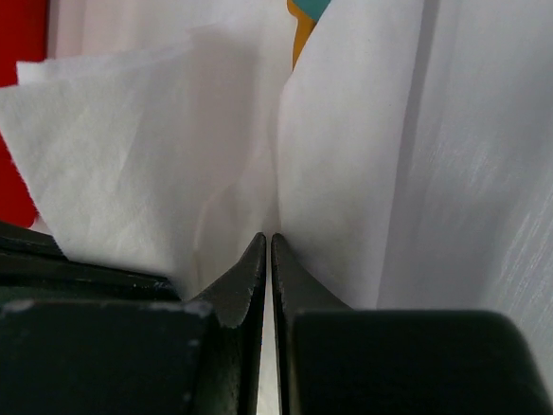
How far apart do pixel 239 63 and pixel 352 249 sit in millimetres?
87

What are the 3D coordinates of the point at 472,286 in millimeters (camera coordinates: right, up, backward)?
(59, -24, -111)

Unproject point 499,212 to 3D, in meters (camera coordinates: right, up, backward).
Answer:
(0.063, -0.001, -0.105)

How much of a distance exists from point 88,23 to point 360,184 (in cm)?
20.2

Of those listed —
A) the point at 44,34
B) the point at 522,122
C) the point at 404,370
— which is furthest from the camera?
the point at 44,34

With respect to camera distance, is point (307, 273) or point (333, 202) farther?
point (333, 202)

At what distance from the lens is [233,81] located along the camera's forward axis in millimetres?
151

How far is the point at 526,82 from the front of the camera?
9.8 centimetres

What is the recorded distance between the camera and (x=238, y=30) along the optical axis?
151 mm

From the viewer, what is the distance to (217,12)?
160 millimetres

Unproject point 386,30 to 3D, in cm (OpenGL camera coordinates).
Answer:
(3.5, 5.5, -11.4)

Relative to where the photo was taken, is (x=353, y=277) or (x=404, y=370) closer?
(x=404, y=370)

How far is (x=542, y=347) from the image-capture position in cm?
10.2

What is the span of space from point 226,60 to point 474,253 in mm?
117

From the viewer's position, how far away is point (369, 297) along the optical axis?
129mm

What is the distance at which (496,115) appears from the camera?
10.3 centimetres

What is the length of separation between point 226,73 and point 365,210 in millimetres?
80

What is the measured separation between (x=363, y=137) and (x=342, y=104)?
0.044ft

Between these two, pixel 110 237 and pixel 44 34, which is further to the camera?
pixel 44 34

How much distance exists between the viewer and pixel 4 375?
3.0 cm

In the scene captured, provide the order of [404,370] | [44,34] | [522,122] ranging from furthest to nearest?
1. [44,34]
2. [522,122]
3. [404,370]

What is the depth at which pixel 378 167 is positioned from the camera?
12.1 cm

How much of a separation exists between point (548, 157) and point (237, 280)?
0.290 ft
